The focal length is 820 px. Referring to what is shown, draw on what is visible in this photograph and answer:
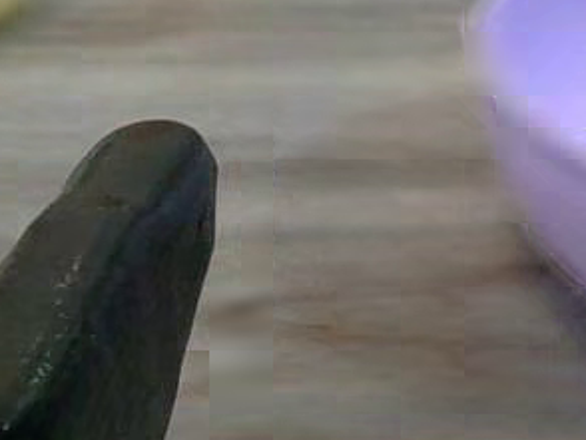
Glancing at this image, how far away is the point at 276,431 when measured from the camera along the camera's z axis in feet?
0.566

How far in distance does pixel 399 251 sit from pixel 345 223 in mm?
18

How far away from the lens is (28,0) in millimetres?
357

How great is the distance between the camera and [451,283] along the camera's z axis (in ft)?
0.669

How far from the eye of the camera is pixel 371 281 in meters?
0.206

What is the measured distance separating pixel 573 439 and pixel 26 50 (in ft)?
0.798

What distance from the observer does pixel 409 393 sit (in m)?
0.178

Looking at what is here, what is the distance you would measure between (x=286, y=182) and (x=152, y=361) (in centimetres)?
16.2

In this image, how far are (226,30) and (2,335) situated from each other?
277mm

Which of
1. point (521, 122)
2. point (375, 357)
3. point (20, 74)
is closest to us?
point (521, 122)

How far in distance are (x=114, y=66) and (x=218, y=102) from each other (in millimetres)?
49

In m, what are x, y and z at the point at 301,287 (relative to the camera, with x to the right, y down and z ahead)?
(0.003, 0.016, 0.206)

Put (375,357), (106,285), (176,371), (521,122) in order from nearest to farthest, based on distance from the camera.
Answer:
(106,285) → (176,371) → (521,122) → (375,357)

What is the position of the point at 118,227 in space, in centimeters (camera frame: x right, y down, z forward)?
(-1.5, 0.1, 7.6)

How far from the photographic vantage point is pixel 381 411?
17.5 centimetres

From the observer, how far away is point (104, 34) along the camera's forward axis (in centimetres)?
32.7

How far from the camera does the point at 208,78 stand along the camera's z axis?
0.295 m

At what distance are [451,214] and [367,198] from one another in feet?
0.081

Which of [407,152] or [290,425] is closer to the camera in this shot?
[290,425]

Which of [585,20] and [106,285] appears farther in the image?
[585,20]

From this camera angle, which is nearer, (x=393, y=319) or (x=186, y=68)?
(x=393, y=319)

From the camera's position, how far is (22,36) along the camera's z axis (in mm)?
326

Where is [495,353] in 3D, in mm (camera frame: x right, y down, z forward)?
(47, 31, 186)
